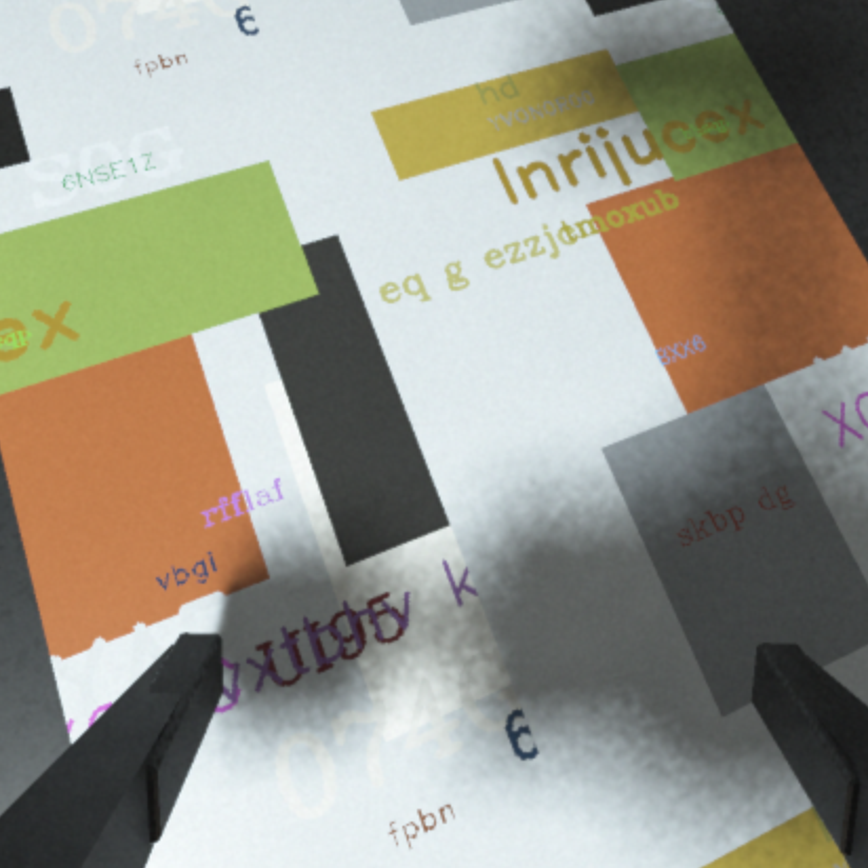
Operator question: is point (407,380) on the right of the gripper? no
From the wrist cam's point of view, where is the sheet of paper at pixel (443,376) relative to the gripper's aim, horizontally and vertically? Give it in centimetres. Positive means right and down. (-0.8, -4.4)
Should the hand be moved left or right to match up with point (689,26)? right
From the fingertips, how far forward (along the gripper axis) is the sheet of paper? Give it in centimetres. 4.7
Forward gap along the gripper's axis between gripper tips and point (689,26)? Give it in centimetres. 10.7
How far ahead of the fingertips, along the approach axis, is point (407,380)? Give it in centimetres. 4.6
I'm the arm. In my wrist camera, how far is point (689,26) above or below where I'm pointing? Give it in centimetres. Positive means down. -13.1
